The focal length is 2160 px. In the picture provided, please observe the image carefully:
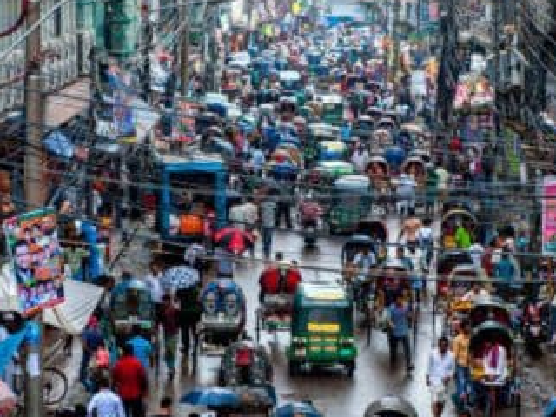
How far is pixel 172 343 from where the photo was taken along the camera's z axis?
34656 mm

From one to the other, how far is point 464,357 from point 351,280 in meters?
9.38

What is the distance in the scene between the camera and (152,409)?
107 ft

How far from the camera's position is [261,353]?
31.6m

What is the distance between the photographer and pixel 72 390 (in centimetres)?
3332

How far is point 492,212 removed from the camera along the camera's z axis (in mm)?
49821

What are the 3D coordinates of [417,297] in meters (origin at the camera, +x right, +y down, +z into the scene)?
(2.70, 1.73, 41.64)

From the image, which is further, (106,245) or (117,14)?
(117,14)

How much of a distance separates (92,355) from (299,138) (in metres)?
35.0

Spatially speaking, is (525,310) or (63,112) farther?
(63,112)

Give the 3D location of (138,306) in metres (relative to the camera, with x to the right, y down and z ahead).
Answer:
(-2.31, 1.62, 35.76)

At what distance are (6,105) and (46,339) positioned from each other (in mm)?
12263

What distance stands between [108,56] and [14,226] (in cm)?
4445

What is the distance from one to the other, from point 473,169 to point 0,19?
585 inches

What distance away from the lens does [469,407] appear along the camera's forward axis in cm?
3209

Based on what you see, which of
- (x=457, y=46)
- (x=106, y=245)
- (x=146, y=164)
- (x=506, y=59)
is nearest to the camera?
(x=106, y=245)

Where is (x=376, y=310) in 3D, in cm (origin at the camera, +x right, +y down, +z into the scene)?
(180, 186, 3956)

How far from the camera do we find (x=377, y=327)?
39614 mm

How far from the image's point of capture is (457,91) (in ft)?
213

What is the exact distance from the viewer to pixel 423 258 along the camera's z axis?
4415cm

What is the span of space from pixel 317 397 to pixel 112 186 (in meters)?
19.7

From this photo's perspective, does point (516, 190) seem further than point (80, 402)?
Yes

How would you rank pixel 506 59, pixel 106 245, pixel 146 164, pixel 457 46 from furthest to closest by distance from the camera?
pixel 457 46
pixel 506 59
pixel 146 164
pixel 106 245
